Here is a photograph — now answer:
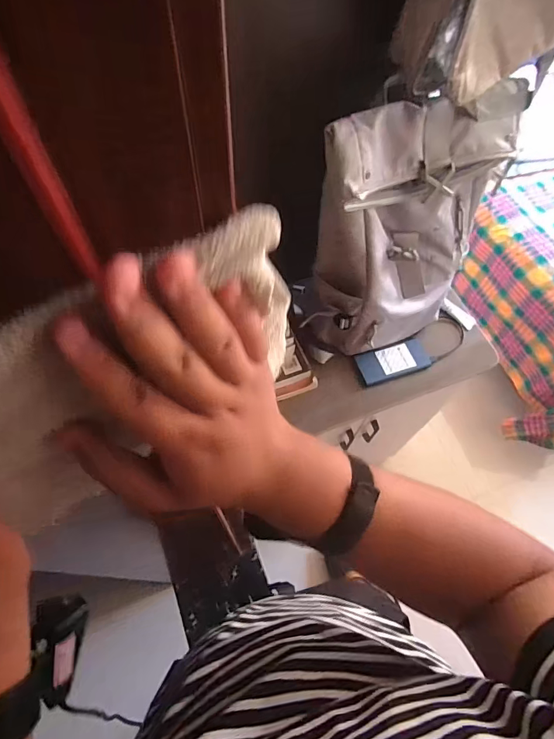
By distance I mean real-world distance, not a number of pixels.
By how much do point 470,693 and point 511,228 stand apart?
1.752 meters

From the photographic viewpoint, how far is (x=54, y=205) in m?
0.126

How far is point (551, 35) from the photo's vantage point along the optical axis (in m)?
0.534

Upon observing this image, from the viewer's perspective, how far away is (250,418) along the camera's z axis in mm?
244

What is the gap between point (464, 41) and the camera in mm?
492

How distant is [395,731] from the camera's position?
0.238m

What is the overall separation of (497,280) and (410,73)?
1.318 meters

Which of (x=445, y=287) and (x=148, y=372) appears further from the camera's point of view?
(x=445, y=287)

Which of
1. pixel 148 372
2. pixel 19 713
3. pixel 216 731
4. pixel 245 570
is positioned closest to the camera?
pixel 148 372

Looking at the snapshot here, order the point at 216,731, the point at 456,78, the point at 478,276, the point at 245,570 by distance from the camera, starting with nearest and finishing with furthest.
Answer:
the point at 216,731
the point at 456,78
the point at 245,570
the point at 478,276

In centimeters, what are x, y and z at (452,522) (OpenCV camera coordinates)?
(13.1, 11.4, 31.7)

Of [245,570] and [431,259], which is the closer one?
[431,259]

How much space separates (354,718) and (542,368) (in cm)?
165.0

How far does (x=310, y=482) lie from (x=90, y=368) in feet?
0.542

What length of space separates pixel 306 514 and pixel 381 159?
1.618 ft

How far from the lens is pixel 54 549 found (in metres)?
1.371

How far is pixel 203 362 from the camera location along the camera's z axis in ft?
0.652

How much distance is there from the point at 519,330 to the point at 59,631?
176.4 centimetres

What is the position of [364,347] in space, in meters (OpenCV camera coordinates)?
(0.178, -0.044, 0.858)

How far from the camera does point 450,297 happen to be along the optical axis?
0.974m

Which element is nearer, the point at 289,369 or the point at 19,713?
the point at 19,713

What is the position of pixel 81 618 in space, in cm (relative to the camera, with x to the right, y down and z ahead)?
(-14.8, 18.9, 32.3)

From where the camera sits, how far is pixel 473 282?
5.861 ft
